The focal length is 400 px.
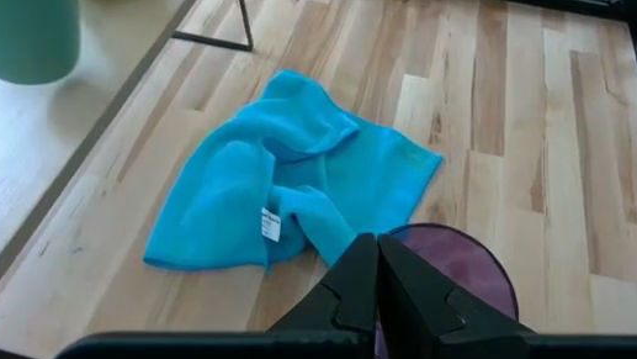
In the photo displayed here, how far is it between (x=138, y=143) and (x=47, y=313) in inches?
7.45

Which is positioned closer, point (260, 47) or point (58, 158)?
point (58, 158)

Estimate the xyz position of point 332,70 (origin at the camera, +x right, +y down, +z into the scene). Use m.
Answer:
(0.018, -0.141, 0.521)

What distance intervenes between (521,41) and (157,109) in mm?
501

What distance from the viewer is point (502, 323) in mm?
59

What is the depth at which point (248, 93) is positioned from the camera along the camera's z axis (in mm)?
500

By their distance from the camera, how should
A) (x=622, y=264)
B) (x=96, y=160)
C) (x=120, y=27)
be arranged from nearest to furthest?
(x=120, y=27) → (x=622, y=264) → (x=96, y=160)

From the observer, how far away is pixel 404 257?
0.286ft

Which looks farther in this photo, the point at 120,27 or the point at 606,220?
the point at 606,220

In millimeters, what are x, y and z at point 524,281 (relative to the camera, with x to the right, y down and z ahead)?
(200, 100, 373)

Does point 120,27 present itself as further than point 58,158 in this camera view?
Yes

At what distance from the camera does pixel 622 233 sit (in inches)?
15.65

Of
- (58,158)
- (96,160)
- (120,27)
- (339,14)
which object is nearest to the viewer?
(58,158)

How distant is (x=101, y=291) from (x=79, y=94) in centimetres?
18.0

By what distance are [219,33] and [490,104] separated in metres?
0.373

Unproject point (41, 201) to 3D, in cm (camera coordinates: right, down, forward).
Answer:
(-17.3, 1.4, 25.9)

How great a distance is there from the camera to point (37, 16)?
26.7 centimetres

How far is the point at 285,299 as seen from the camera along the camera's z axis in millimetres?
368

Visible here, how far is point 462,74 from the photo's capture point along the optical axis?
518 millimetres

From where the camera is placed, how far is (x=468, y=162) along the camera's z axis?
0.446 meters

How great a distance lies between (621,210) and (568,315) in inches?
5.74

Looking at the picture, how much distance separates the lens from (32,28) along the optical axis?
27.1 cm

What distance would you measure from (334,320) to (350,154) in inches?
15.08
